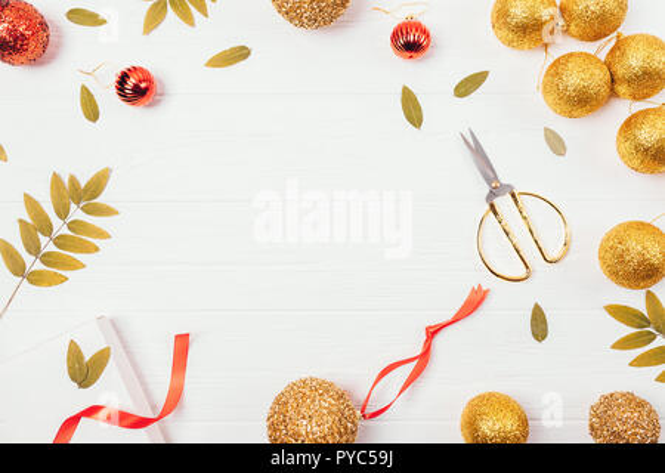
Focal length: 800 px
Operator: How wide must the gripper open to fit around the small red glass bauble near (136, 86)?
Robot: 32 mm
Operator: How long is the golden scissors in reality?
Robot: 127 mm
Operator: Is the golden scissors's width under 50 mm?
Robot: no
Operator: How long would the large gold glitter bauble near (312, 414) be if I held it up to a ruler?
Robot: 71 mm
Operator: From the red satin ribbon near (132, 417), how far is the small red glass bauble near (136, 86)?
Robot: 270 mm
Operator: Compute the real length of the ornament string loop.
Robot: 146 mm
